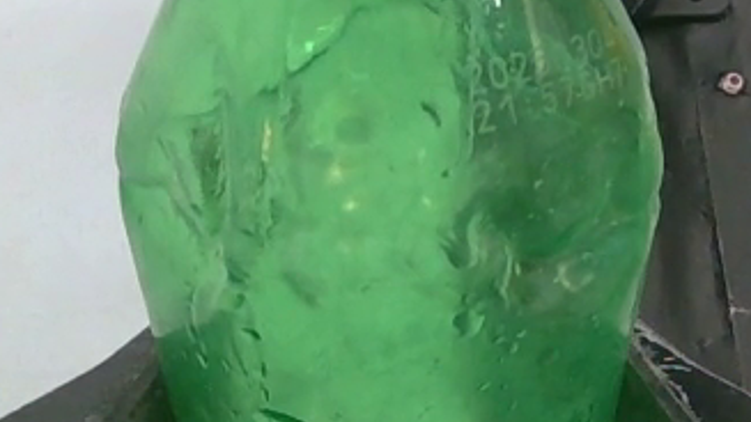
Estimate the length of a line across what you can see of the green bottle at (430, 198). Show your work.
Actual span ≈ 5.8 cm
Edge pixels: (122, 198), (655, 198)
Span in the image = 655 − 122 = 533 px
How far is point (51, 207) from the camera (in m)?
0.348
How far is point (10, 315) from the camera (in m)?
0.331
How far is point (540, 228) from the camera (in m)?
0.087
